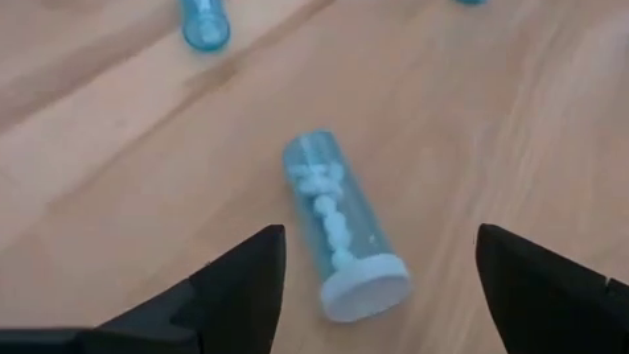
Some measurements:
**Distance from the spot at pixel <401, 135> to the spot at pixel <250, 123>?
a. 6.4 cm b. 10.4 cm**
a. 6.4 cm

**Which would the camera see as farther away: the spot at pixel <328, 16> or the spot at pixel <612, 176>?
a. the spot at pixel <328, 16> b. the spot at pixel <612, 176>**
a. the spot at pixel <328, 16>

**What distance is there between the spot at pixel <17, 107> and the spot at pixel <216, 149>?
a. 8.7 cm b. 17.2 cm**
a. 8.7 cm

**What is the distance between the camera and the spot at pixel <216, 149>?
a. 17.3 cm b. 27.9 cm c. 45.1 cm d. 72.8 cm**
a. 17.3 cm

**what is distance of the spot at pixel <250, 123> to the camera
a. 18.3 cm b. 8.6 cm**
a. 18.3 cm

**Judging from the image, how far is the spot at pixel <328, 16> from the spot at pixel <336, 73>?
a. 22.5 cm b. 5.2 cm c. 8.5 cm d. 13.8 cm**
b. 5.2 cm

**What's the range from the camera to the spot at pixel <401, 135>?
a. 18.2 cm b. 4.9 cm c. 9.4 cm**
a. 18.2 cm

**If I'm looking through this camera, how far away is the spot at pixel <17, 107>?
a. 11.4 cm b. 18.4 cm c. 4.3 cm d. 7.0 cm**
b. 18.4 cm

